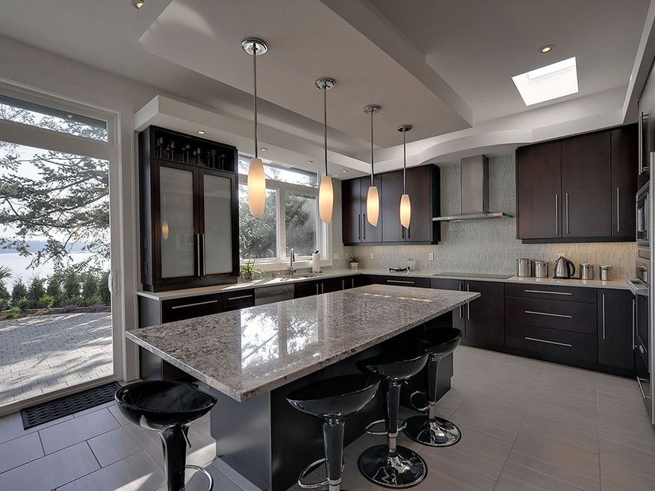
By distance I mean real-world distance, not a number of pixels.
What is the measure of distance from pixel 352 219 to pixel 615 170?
343 cm

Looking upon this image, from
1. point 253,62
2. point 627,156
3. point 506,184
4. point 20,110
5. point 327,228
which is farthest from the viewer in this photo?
point 327,228

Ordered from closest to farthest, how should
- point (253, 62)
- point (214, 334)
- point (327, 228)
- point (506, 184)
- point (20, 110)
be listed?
point (214, 334)
point (253, 62)
point (20, 110)
point (506, 184)
point (327, 228)

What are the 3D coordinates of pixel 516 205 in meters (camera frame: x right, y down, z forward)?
(2.33, -0.49, 4.23)

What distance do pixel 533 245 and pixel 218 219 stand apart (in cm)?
384

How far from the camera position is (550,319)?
3665 millimetres

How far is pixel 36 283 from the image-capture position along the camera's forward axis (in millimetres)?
2936

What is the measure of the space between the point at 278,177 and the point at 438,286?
2.64m

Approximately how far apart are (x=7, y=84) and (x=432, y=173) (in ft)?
14.8

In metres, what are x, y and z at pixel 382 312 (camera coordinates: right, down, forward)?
(0.36, 0.44, 2.28)

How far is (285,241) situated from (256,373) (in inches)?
152

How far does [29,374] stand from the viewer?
2.91m

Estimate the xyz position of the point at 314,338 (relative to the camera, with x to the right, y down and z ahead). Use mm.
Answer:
(-60, 454, 1695)

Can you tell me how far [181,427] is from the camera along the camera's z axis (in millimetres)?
1503

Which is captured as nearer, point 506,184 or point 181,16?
point 181,16

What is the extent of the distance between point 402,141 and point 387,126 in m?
0.36

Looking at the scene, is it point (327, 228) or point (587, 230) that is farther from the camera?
point (327, 228)

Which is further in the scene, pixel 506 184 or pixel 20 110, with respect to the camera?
pixel 506 184

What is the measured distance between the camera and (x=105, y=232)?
3340mm

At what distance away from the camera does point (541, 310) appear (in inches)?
147

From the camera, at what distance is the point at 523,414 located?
2.61 m

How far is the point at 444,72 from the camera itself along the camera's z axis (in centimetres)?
326

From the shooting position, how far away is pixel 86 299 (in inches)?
127
